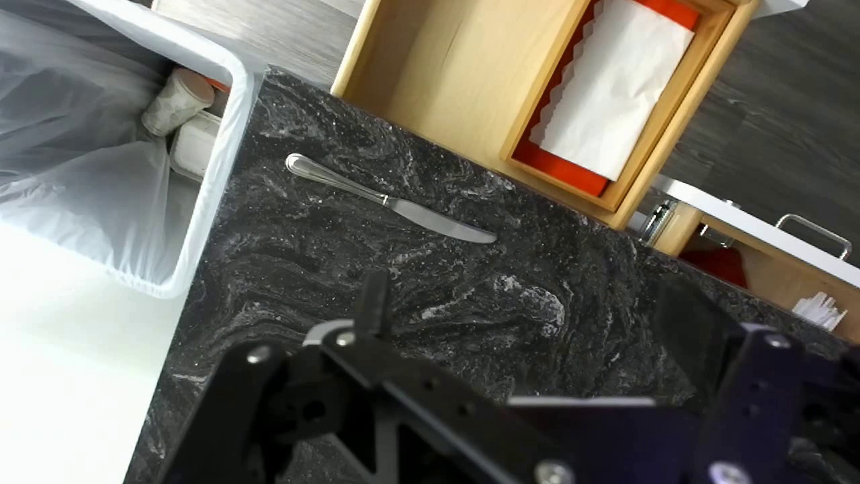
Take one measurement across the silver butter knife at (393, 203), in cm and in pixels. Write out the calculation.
Actual span ≈ 22.6 cm
Opposite edges: (286, 159), (488, 242)
Apparent span = √((488 − 286)² + (242 − 159)²) = 218 px
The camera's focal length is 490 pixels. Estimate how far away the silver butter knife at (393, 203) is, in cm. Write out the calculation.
Distance = focal length × actual span ÷ apparent span = 490 × 22.6 ÷ 218 = 50.8 cm
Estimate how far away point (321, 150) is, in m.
0.502
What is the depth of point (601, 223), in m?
0.525
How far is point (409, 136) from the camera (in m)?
0.496
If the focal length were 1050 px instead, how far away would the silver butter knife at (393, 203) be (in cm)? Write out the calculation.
Distance = focal length × actual span ÷ apparent span = 1050 × 22.6 ÷ 218 = 108.9 cm
